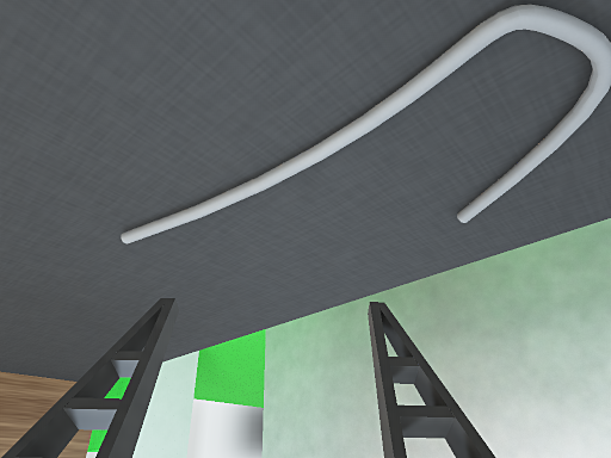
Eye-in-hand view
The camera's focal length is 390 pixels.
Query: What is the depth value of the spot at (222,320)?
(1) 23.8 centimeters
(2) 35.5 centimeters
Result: 2
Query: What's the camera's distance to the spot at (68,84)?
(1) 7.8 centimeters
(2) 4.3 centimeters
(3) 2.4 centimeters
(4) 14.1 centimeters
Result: 4
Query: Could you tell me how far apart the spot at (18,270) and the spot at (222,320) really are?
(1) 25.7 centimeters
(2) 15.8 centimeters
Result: 2
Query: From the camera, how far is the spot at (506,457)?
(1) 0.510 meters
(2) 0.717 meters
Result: 1
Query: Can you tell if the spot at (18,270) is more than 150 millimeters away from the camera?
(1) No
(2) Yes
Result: 2
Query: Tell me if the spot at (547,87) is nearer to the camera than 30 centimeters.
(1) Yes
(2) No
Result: 1
